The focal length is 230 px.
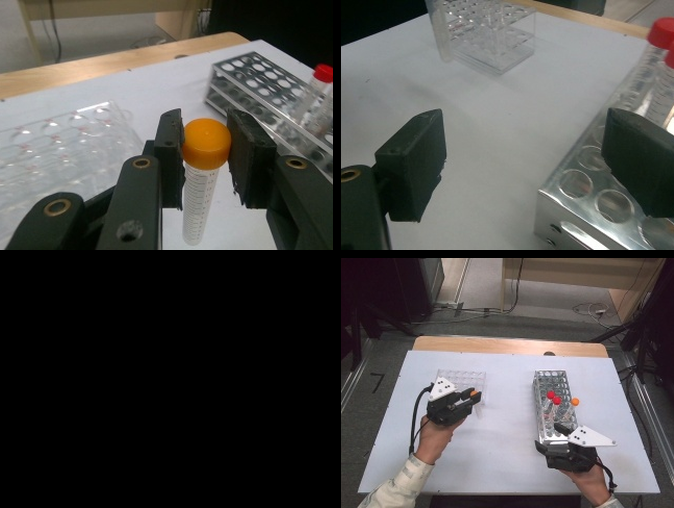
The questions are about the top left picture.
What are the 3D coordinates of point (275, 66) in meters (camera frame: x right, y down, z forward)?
(0.172, -0.093, 0.345)

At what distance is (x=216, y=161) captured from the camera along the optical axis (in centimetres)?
9.2

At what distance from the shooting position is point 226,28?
1.428 m

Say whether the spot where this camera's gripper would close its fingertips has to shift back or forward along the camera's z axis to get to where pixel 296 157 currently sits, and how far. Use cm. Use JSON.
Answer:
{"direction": "back", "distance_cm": 3.8}

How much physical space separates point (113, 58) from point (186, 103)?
208mm

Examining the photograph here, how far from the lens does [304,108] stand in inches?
9.97

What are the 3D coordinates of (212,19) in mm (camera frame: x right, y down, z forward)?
(304, -691, 1456)

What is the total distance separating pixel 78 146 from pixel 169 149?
15.0cm

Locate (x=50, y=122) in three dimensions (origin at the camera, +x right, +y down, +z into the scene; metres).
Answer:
(-0.110, -0.003, 0.222)

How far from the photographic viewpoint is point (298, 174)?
2.53 inches

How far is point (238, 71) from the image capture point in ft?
1.060

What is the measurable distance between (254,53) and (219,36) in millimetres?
287

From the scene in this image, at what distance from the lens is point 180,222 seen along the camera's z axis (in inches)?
9.26

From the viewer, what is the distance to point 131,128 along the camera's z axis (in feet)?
0.738

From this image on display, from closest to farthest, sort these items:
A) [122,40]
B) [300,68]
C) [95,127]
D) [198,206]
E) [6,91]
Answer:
[198,206] → [95,127] → [6,91] → [300,68] → [122,40]

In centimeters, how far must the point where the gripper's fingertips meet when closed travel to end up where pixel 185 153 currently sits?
2.1

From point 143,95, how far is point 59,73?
172mm

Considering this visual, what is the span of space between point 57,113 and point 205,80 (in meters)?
0.258

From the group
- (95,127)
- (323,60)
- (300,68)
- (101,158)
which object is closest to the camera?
(101,158)

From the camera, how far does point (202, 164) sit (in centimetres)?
9.2

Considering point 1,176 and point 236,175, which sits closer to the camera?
point 236,175

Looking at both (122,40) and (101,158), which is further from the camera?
(122,40)

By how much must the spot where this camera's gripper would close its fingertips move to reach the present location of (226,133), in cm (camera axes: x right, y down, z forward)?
(0.9, 0.2, -1.2)

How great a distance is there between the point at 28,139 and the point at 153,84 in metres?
0.233

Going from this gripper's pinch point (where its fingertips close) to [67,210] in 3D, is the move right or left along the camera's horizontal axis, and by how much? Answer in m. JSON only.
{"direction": "left", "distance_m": 0.042}

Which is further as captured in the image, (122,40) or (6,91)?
(122,40)

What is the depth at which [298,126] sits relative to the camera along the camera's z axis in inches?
9.93
